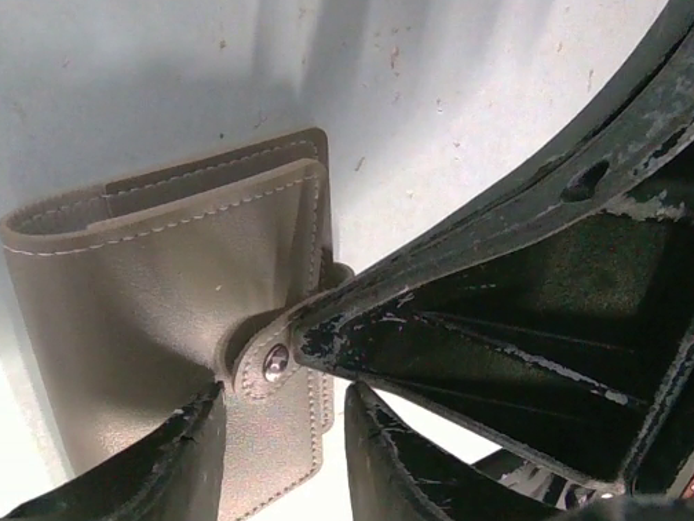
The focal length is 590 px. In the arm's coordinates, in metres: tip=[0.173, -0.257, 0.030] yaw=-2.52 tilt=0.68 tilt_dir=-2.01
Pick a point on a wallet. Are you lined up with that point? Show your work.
Wallet: pixel (167, 259)
Going straight down, the gripper lands at: (257, 377)
Error right in the image ≈ -0.019 m
Error up in the image ≈ 0.038 m
Image right, in the arm's axes = (cos(yaw), sin(yaw)) = (cos(-2.52), sin(-2.52)) = (-0.813, -0.582)
Image up, in the arm's axes = (-sin(yaw), cos(yaw)) = (0.582, -0.813)
Move = error right · image right + error up · image up = -0.019 · (-0.813, -0.582) + 0.038 · (0.582, -0.813) = (0.038, -0.020) m
Goal = tip + move = (0.173, -0.257) + (0.038, -0.020) = (0.211, -0.277) m
Distance to move = √(0.038² + (-0.020)²) = 0.043 m
Lined up (within 0.02 m)? 0.043 ≥ 0.02, so no
